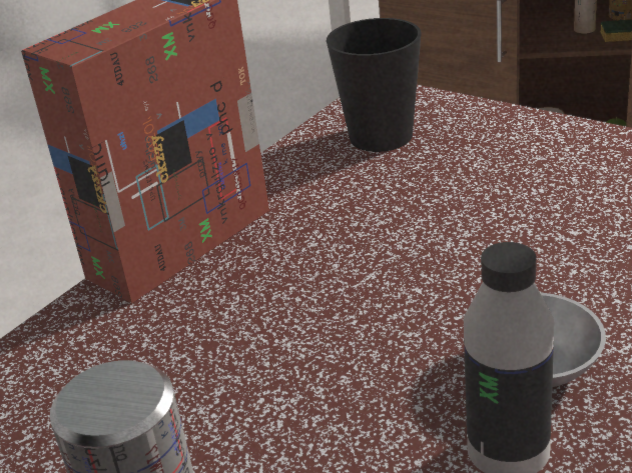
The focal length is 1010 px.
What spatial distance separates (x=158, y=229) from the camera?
2.651 ft

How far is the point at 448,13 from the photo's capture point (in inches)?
94.42

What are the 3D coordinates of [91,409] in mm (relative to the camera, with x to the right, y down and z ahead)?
(-117, 91, 527)

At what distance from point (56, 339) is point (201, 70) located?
0.783 feet

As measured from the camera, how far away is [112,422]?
517 millimetres

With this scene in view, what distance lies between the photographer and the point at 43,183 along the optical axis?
9.456 ft

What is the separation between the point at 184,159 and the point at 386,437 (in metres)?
0.286

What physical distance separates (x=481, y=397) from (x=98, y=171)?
331 millimetres

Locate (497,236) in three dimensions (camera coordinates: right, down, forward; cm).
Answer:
(15.0, 0.0, 83.7)

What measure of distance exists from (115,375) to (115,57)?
0.272 meters

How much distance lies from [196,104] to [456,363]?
0.288m

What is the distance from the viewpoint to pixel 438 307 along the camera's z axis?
0.766 m

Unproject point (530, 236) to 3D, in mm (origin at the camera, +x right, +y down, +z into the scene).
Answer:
(176, 0, 832)

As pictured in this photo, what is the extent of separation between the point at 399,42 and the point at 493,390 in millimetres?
486

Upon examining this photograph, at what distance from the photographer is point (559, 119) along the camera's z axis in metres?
0.995

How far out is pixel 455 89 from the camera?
2500 mm

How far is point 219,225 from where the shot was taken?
0.862 metres

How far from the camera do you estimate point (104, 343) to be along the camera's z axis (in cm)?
77.1
